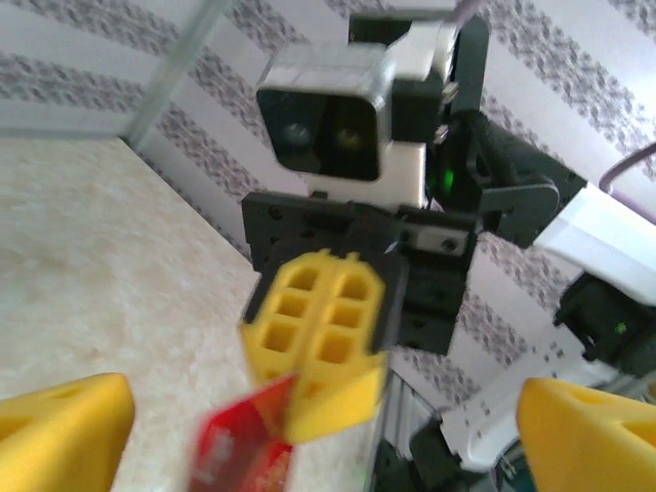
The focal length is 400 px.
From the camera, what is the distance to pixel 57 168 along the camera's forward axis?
599 mm

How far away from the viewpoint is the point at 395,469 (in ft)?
1.856

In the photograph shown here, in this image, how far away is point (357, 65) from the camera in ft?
0.404

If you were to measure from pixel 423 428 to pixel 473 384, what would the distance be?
0.328m

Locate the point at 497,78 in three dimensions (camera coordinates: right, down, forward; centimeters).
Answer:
(29.7, -28.8, 67.4)

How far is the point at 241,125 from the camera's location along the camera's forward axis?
2.639 ft

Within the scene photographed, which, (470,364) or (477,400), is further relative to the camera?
(470,364)

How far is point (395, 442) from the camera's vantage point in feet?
2.172

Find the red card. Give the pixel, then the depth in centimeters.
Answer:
[242, 447], 10.7 centimeters

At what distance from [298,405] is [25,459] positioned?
75mm

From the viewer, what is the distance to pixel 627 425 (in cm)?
6.9

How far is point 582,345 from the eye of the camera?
0.394 m

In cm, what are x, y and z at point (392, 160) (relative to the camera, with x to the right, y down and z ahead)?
(2.7, -3.4, 15.5)

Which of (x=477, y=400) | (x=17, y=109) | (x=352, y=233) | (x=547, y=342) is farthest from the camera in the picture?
(x=17, y=109)

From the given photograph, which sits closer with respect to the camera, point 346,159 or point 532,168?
point 346,159

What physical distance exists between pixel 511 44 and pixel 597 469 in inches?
29.42

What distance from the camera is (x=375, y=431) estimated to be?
25.75 inches

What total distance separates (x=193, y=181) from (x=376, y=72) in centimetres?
79.8
